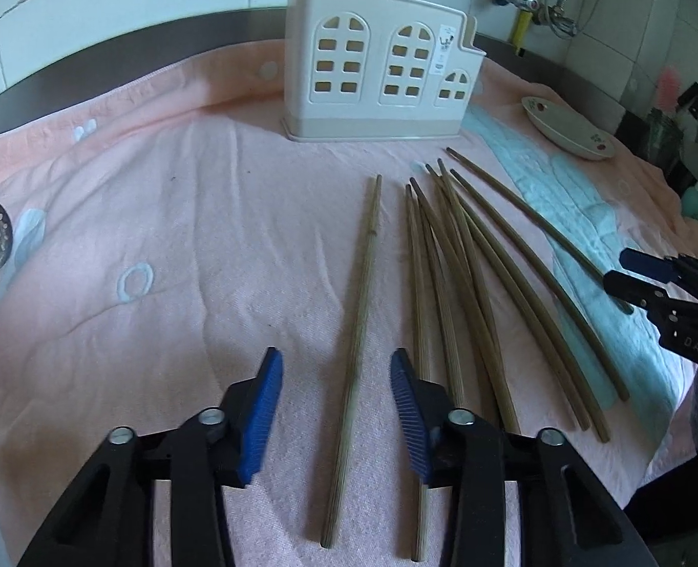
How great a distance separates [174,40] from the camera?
0.736 ft

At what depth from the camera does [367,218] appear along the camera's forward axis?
0.683 feet

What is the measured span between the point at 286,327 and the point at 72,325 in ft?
0.429

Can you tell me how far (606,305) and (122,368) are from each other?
332 mm

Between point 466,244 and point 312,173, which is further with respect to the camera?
point 312,173

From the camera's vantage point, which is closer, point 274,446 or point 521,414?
point 274,446

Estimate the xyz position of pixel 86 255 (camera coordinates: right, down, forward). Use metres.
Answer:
(-0.175, -0.018, 0.157)

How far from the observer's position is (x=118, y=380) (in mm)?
120

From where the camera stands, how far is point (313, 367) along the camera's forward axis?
14.3 centimetres

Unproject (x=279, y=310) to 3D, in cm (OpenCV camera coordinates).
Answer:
(-3.5, 1.4, 15.8)

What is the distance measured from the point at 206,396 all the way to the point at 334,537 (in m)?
0.084

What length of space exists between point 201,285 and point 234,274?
2.0 cm

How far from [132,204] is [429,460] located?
0.788 feet

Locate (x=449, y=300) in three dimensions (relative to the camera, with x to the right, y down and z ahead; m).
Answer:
(0.059, 0.010, 0.177)

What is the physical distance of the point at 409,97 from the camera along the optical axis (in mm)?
251

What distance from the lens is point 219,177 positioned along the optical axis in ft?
0.707

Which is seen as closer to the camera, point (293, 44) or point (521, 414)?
point (521, 414)

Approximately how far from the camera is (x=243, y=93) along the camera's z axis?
0.295 m

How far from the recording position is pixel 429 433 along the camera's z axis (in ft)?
0.229

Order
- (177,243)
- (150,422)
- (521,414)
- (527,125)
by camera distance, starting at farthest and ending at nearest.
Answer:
(527,125) → (177,243) → (521,414) → (150,422)

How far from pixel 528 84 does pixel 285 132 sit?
0.468 meters

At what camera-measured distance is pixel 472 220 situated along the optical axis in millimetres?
218

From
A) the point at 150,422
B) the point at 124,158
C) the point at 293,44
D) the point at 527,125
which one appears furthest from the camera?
the point at 527,125
